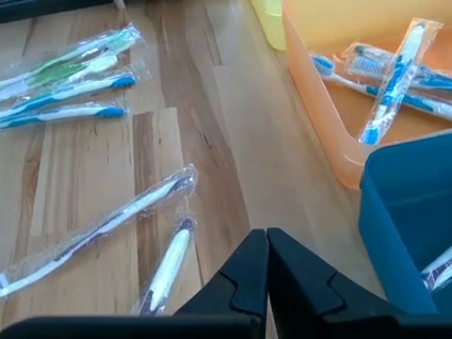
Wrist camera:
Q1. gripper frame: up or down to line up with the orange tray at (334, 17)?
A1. up

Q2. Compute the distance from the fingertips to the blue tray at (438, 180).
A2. 0.195 m

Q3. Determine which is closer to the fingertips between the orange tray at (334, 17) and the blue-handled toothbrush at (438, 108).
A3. the blue-handled toothbrush

